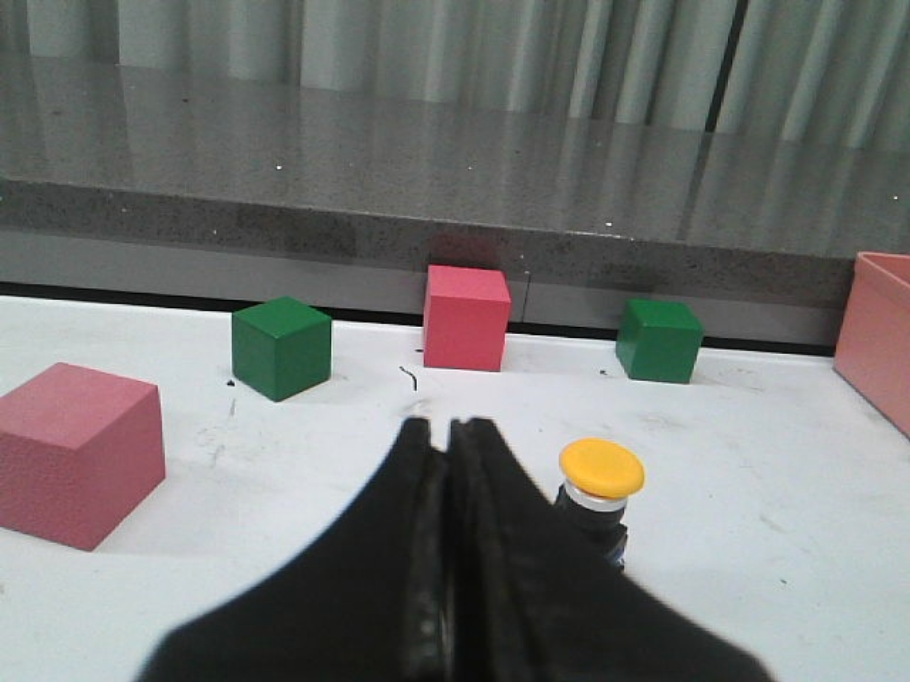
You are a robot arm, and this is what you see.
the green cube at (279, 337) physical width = 6.4 centimetres
